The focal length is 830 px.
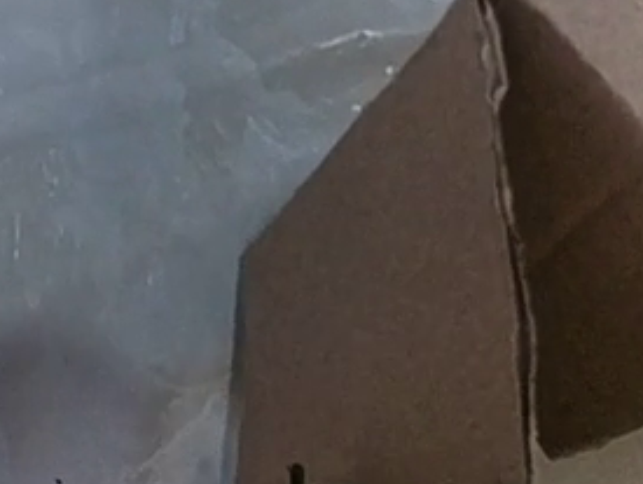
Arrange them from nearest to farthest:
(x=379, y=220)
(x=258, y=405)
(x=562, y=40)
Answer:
(x=562, y=40)
(x=379, y=220)
(x=258, y=405)

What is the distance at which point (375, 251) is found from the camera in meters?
0.110

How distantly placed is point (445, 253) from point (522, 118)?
1.8cm

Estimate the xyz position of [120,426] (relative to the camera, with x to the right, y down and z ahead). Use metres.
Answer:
(-0.038, 0.036, 0.153)

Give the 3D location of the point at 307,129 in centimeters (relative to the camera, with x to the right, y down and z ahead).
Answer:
(-0.3, -2.4, 17.8)

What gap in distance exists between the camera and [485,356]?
0.280ft

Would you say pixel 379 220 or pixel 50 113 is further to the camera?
pixel 50 113

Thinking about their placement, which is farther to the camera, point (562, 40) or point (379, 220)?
point (379, 220)

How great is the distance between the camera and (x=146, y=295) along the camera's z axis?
15.9 centimetres

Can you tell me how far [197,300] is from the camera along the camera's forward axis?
16.3 cm

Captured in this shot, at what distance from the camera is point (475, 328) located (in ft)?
0.287

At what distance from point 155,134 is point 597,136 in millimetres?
103

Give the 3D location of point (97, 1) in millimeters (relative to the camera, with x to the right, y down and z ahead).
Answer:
(-46, -49, 161)

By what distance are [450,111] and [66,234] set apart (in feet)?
0.290

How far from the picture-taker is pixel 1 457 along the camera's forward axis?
14.3 centimetres

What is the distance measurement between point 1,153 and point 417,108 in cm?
8.8

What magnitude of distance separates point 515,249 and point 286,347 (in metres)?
0.063

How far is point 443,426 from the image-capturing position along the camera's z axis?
91mm

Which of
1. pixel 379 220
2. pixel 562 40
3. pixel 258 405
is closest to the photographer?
pixel 562 40

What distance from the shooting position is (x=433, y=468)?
91mm

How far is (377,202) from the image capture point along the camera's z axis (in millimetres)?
111

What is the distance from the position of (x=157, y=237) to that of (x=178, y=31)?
0.144ft
